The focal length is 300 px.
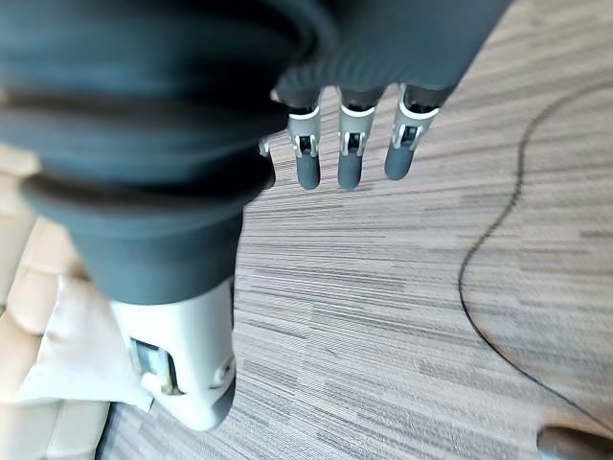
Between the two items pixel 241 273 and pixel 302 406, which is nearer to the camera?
pixel 302 406

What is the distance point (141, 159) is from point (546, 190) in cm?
75.4

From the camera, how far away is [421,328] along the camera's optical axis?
25.69 inches

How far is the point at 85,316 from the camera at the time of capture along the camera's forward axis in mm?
1013

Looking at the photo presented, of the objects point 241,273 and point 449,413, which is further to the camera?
point 241,273

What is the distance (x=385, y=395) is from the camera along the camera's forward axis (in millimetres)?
658

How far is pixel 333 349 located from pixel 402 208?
392 mm

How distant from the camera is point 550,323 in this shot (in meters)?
0.533

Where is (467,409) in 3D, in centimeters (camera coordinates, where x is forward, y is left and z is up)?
(56.5, -32.4, -30.6)

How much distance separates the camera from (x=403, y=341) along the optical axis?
2.189ft

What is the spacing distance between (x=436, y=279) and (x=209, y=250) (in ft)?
2.277

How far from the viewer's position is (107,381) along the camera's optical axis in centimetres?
101.6

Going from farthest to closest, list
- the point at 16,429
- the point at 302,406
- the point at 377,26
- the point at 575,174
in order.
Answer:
the point at 16,429 > the point at 302,406 > the point at 575,174 > the point at 377,26

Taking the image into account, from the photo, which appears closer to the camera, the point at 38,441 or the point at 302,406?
the point at 302,406

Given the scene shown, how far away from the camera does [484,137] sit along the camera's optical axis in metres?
0.684

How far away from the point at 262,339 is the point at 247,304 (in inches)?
5.11

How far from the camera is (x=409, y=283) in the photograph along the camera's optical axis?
2.279ft

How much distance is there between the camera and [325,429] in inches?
28.06

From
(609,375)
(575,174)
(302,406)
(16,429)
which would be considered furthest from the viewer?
(16,429)

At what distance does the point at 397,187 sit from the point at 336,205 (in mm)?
178

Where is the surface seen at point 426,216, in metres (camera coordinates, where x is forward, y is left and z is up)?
(0.713, -0.313, 0.069)

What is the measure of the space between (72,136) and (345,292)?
0.770m

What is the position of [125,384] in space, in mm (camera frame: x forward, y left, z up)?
(1042, 578, -480)
